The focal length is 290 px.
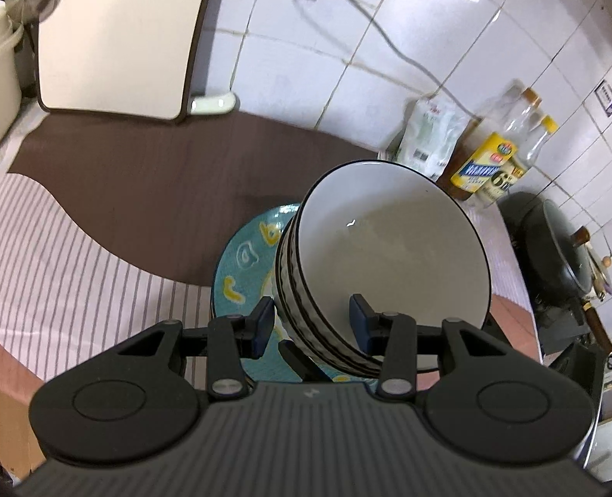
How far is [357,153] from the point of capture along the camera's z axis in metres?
0.46

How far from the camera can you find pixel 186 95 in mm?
326

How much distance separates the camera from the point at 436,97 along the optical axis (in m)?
0.39

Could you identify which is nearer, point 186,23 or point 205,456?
point 205,456

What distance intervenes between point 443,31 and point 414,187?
317 millimetres

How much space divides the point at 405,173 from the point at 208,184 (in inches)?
9.40

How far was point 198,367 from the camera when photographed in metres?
0.23

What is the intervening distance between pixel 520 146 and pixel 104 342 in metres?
0.68

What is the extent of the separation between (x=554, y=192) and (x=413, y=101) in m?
0.55

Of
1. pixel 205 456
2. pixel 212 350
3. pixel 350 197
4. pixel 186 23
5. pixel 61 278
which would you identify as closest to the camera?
pixel 205 456

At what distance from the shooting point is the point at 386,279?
0.19m

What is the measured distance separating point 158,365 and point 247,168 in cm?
32.5

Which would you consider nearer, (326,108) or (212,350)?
(212,350)

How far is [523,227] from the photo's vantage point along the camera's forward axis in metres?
0.54

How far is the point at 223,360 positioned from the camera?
0.239 feet

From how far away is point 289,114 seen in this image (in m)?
0.43

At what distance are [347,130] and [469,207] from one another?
292 millimetres

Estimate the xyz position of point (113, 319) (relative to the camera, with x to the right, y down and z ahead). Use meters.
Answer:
(-0.179, 0.067, 0.221)

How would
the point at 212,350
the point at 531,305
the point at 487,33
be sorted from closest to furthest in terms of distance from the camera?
the point at 212,350 < the point at 487,33 < the point at 531,305

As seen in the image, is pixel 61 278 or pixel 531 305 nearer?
pixel 61 278

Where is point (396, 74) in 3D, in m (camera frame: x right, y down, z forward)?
(0.137, -0.261, 0.367)

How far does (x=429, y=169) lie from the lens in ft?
1.49

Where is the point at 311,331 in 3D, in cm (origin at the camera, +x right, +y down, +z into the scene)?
(0.3, 3.9, 13.3)
